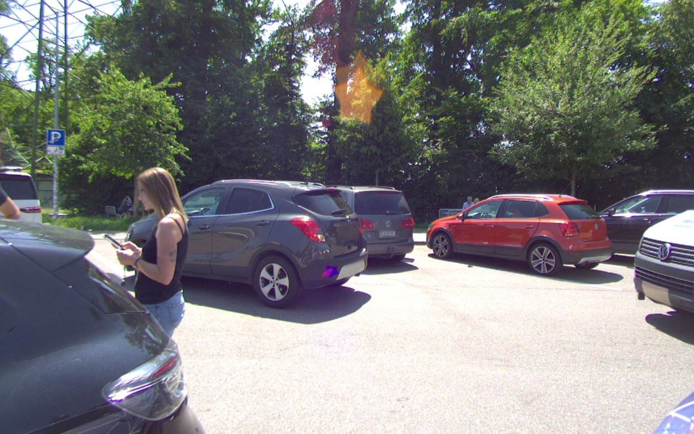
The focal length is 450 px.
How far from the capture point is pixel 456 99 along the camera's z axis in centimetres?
2548

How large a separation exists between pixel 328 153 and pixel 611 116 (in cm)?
1486

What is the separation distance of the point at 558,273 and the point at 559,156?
34.9 ft

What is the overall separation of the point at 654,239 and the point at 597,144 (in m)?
12.3

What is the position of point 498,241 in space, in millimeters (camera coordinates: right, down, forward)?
(3079, 469, 9313)

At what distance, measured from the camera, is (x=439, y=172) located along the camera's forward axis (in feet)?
83.1

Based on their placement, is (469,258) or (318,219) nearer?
(318,219)

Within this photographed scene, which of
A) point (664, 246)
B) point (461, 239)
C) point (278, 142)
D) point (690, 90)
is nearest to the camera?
point (664, 246)

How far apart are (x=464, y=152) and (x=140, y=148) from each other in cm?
1750

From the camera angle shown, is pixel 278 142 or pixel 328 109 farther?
pixel 278 142

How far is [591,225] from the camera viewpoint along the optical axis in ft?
27.3

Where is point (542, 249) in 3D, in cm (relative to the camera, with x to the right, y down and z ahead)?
(365, 58, 859)

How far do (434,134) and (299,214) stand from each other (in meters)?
26.0

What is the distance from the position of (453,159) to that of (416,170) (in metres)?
2.14

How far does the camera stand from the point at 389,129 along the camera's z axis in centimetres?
1793

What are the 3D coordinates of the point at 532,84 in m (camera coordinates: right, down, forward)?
(7.29, -5.00, 17.70)

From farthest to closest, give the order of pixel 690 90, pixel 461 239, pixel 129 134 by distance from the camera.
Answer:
pixel 690 90
pixel 129 134
pixel 461 239

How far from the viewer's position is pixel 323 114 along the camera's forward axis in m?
28.1

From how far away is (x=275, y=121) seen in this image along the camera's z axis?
94.0 feet

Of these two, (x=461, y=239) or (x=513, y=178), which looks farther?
(x=513, y=178)

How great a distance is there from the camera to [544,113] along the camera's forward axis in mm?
18537

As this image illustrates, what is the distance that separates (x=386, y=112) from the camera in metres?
18.3

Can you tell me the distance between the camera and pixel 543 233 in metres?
8.46
